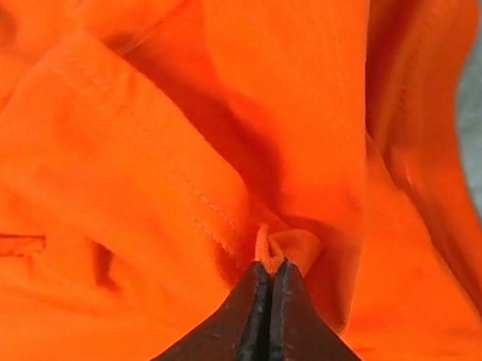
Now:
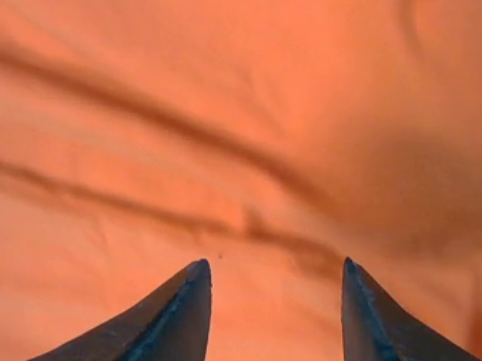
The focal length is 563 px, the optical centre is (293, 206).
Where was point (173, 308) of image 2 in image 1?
on the gripper
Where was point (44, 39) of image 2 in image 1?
out of view
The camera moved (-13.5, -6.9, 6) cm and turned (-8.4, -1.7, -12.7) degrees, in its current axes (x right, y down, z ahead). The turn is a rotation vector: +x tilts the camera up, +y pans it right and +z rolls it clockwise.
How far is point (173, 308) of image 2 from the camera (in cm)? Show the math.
Match in image 1: it moves with the camera, so can't triangulate
Depth: about 10.9 cm
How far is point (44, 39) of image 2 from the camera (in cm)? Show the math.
Match in image 1: out of view, so can't triangulate
Depth: about 20.2 cm
